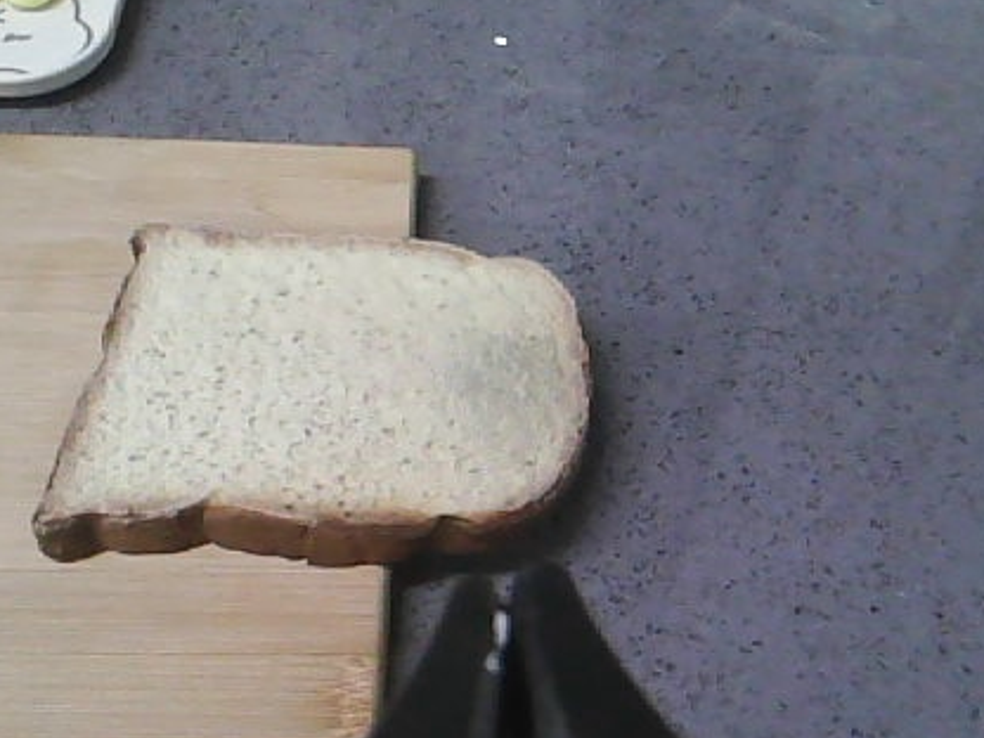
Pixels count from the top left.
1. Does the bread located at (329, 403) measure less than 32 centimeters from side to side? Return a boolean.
True
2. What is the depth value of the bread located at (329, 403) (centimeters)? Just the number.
31.3
